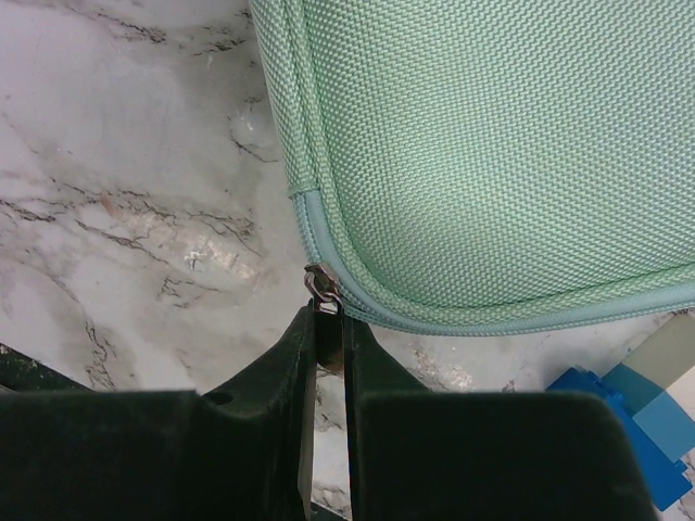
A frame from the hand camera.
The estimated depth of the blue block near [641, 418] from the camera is 18.9 centimetres.
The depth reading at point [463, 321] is 12.0 centimetres.
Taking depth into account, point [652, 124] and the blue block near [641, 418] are 13.9 centimetres apart.
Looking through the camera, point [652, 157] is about 11.7 centimetres away.
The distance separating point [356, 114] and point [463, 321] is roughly 6.4 centimetres.
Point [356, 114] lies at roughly 11.2 centimetres from the camera.
